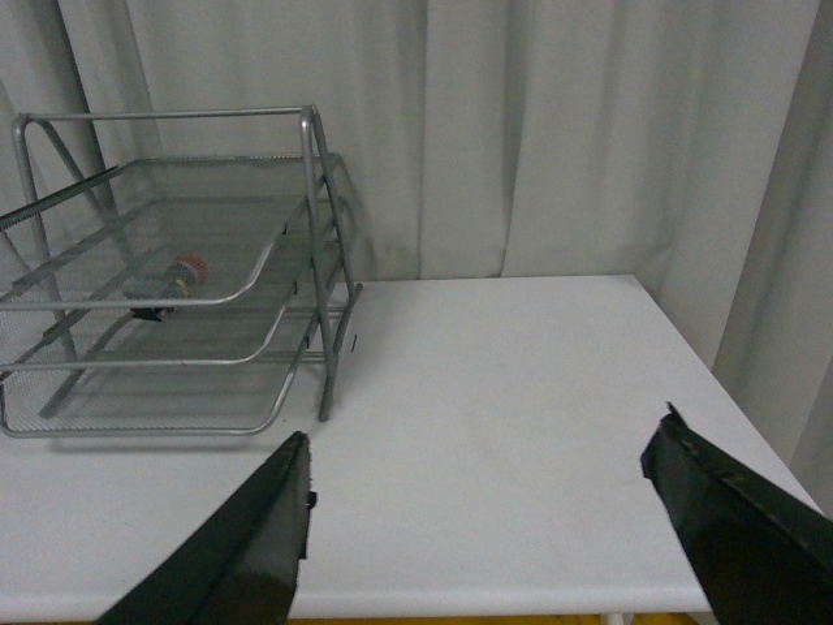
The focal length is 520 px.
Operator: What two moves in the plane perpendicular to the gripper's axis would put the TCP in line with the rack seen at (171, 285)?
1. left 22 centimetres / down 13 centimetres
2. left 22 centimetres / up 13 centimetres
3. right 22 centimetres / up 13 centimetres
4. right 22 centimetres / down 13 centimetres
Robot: 1
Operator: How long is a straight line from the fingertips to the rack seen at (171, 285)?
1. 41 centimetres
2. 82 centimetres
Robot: 1
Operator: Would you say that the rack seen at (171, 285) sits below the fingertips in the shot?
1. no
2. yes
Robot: 1
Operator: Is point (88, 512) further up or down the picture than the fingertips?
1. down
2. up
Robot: 1
